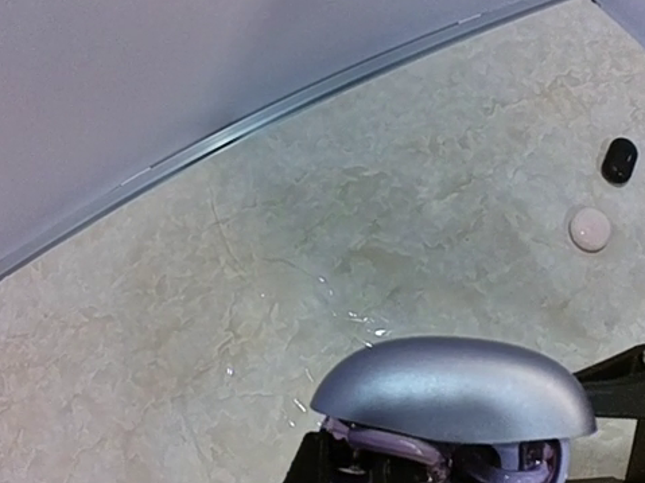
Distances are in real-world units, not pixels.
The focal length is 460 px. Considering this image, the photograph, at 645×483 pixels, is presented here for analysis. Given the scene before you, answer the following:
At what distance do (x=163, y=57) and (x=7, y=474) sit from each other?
51.4 centimetres

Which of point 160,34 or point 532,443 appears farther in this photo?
point 160,34

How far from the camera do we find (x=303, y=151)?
52.9 cm

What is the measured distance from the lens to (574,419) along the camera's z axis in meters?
0.080

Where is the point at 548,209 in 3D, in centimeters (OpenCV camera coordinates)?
(25.2, -3.4, 46.8)

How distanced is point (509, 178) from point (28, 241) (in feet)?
2.001

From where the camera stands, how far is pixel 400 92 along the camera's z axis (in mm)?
550

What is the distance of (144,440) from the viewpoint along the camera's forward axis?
0.420 m

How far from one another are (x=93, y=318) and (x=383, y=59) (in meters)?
0.485

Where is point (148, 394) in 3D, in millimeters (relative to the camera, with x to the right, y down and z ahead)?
(-181, 160, 438)

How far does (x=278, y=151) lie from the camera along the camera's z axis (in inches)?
20.97

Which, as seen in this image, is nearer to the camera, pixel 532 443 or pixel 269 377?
pixel 532 443

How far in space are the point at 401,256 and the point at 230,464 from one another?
0.272 meters

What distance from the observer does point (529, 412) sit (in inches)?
3.14

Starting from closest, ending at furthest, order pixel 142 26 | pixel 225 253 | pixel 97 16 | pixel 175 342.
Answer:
pixel 97 16 < pixel 142 26 < pixel 175 342 < pixel 225 253

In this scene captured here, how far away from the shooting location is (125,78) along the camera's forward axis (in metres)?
0.427

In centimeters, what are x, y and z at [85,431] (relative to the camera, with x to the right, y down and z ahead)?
(-25.9, 20.9, 42.8)

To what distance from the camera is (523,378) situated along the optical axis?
82mm

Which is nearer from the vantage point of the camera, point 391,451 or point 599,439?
point 391,451

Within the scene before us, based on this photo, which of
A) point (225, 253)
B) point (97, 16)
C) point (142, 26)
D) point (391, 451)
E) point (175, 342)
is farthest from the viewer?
point (225, 253)

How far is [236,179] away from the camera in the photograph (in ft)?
1.721

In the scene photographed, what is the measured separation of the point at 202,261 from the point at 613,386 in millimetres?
442

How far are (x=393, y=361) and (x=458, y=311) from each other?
1.230ft
